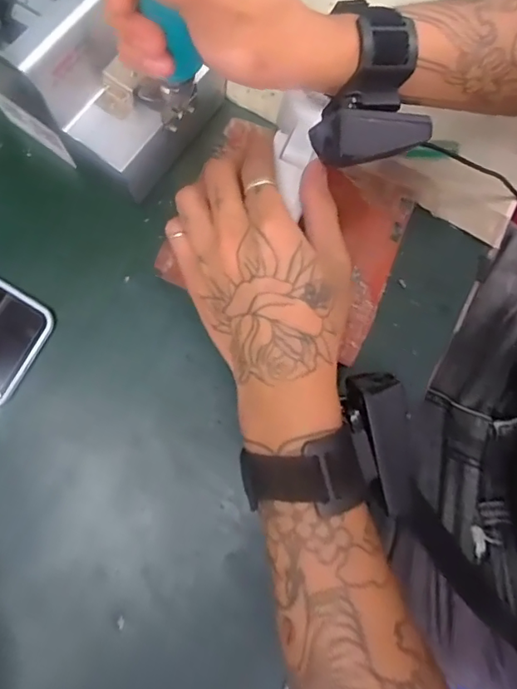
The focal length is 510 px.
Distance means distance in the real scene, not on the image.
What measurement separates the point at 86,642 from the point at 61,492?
0.078 meters

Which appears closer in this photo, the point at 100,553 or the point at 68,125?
the point at 68,125

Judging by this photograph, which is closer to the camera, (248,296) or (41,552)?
(248,296)

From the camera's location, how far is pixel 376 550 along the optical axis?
0.322 metres

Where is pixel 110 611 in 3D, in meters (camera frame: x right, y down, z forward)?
(-0.095, 0.143, 0.373)

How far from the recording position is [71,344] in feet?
1.205

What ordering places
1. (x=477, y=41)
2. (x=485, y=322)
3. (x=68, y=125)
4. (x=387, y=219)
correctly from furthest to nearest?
1. (x=485, y=322)
2. (x=387, y=219)
3. (x=68, y=125)
4. (x=477, y=41)

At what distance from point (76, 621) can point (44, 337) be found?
165mm

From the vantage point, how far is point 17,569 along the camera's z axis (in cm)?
36.9

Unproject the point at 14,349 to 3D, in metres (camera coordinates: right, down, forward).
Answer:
(-0.172, -0.003, 0.361)

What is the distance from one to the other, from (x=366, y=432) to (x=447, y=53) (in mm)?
221

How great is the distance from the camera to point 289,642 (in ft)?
1.057

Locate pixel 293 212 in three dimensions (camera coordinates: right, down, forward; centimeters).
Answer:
(2.2, -9.1, 32.8)

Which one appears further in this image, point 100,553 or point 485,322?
point 485,322

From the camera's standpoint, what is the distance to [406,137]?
28.9 centimetres

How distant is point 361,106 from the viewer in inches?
10.66

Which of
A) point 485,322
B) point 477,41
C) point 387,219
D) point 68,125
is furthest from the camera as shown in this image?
point 485,322

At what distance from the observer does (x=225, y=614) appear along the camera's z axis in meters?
0.370

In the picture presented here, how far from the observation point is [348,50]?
244 mm

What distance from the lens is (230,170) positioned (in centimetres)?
30.6

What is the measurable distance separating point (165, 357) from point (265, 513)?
0.113 m

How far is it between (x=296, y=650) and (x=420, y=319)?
0.204m
